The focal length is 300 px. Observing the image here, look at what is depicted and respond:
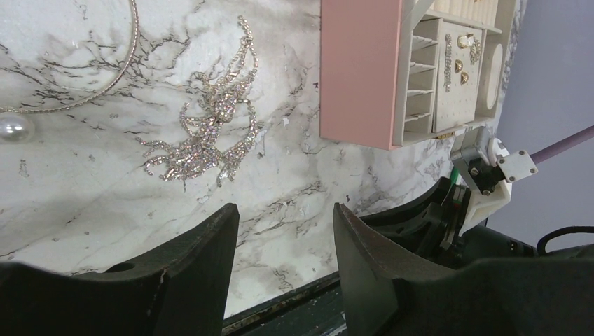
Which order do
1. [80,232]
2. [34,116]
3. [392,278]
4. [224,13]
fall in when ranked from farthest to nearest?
[224,13] → [80,232] → [34,116] → [392,278]

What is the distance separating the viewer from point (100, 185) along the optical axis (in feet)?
0.586

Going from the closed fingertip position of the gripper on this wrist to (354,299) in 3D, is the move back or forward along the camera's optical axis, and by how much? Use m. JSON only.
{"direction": "back", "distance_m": 0.053}

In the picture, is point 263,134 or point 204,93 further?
point 263,134

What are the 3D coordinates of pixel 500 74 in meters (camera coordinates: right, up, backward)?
(0.238, 0.116, -0.357)

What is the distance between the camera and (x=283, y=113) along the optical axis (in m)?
0.259

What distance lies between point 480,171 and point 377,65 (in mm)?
112

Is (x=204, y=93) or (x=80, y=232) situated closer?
(x=80, y=232)

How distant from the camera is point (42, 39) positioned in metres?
0.148

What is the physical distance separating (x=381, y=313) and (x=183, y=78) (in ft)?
0.607

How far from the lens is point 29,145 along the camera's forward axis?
153mm

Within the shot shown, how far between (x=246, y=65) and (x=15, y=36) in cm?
12.7

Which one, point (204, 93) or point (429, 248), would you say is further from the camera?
point (429, 248)

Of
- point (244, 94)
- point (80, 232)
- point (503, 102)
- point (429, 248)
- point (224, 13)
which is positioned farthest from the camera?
point (503, 102)

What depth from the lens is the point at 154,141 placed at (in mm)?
194

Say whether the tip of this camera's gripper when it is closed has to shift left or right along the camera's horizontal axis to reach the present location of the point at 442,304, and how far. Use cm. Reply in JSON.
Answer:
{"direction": "right", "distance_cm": 2.9}

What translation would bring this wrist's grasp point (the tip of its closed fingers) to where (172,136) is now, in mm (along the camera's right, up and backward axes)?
(-77, 42, -52)

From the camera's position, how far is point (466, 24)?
0.286 meters

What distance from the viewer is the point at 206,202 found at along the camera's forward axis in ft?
0.750

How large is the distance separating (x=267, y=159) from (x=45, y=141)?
0.147 m

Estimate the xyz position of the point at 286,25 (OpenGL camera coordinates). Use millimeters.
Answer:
(-10, 117, -241)

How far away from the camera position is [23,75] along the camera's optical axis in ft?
0.480

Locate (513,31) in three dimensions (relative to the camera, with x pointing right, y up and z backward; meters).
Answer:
(0.437, 0.286, -0.612)

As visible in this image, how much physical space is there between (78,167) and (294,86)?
167 mm

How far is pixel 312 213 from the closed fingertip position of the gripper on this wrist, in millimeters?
167

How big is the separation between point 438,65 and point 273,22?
146 millimetres

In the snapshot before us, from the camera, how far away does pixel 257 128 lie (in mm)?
244
